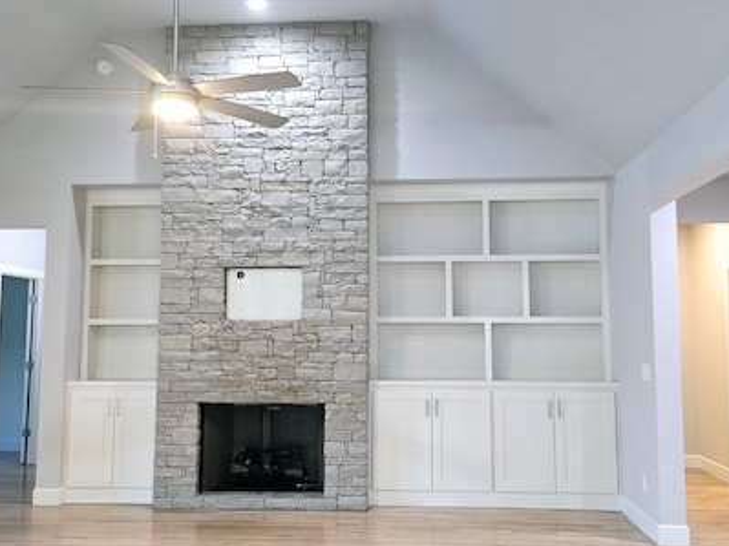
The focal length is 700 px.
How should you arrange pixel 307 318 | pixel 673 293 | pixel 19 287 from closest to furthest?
pixel 673 293
pixel 307 318
pixel 19 287

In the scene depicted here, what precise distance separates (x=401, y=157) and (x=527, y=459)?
2583 mm

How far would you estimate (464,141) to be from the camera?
18.5 ft

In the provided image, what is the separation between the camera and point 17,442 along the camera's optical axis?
7.87 m

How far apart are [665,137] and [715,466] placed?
3.90 m

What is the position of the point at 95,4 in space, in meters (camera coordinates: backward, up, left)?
(-5.28, 2.02, 2.02)

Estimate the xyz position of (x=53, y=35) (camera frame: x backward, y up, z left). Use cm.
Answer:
(-535, 181, 237)

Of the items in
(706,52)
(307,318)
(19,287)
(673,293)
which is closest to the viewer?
(706,52)

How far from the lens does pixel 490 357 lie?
582 cm

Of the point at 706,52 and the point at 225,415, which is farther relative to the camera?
the point at 225,415

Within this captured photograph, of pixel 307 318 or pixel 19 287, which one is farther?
pixel 19 287

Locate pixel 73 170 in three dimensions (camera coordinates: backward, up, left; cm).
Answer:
(-581, 85, 240)

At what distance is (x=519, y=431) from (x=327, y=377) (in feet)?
5.13

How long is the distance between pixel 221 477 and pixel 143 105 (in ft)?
10.3

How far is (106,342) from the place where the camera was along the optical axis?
6.12 m

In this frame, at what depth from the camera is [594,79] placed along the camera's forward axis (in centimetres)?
439

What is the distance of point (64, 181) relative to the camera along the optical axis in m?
5.80

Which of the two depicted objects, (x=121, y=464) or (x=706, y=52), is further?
(x=121, y=464)

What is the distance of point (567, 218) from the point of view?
19.5 ft

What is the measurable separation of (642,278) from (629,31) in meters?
1.85

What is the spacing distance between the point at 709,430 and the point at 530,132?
359cm

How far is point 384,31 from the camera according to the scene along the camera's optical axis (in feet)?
18.9

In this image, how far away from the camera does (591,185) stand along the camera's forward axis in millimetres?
5790
